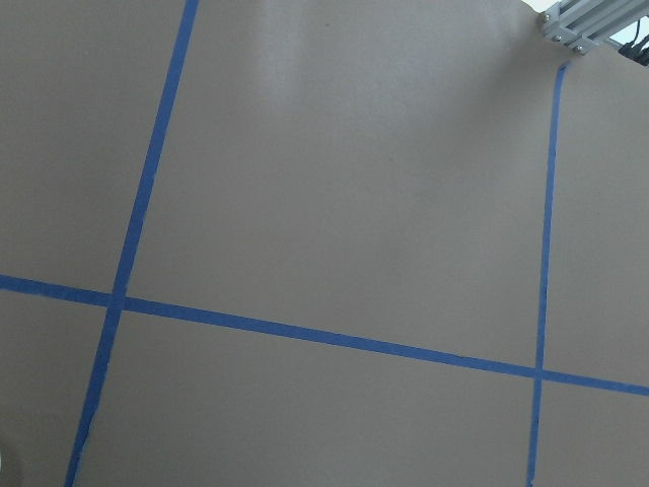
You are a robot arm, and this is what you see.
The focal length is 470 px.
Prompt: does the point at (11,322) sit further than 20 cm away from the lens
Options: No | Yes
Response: Yes

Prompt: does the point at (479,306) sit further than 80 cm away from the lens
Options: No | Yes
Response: No

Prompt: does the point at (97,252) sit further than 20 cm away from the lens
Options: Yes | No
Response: Yes

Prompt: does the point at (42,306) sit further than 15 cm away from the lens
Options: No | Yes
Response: Yes

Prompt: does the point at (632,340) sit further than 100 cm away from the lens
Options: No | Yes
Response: No

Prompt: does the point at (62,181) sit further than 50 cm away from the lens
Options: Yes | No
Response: No

